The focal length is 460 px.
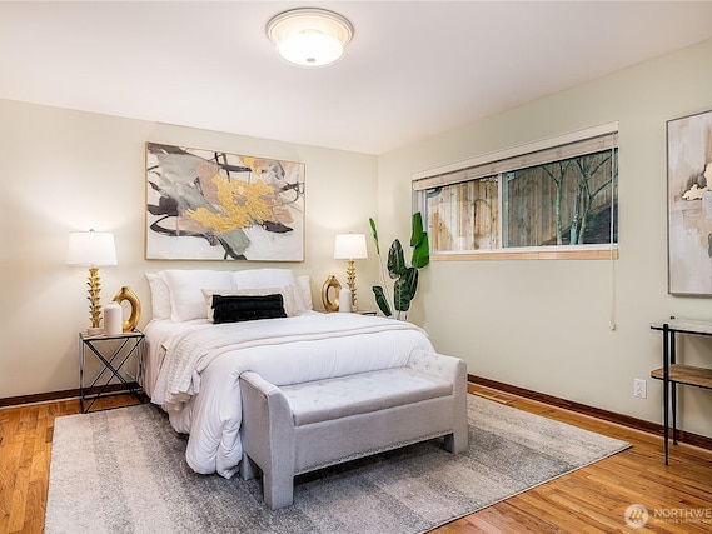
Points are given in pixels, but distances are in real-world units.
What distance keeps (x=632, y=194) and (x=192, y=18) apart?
296cm

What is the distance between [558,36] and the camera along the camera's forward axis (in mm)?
2729

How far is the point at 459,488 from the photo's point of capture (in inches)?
90.2

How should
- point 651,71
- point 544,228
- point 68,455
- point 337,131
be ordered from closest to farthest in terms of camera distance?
point 68,455 < point 651,71 < point 544,228 < point 337,131

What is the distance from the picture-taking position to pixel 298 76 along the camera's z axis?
323cm

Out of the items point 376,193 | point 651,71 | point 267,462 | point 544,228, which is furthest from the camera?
point 376,193

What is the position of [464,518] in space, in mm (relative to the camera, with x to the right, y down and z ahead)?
(472, 1095, 2033)

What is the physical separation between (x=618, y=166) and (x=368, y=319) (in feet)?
6.77

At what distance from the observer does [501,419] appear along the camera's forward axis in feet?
10.8

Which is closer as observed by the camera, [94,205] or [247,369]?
[247,369]

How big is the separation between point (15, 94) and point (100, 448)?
8.95 ft

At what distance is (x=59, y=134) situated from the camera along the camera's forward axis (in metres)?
3.71

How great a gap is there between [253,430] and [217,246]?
8.30ft

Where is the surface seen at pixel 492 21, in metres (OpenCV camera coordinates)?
(0.74, -1.33, 2.54)

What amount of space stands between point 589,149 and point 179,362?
3.20 meters

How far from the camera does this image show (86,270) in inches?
151

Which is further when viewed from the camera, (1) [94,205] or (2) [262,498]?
(1) [94,205]

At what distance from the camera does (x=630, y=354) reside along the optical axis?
126 inches

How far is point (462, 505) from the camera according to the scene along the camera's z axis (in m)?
2.13

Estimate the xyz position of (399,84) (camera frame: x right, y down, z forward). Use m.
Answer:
(0.32, -1.33, 3.39)

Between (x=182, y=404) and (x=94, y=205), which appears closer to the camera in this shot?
(x=182, y=404)

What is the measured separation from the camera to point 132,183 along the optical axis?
402cm

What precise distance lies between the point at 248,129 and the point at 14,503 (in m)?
3.40
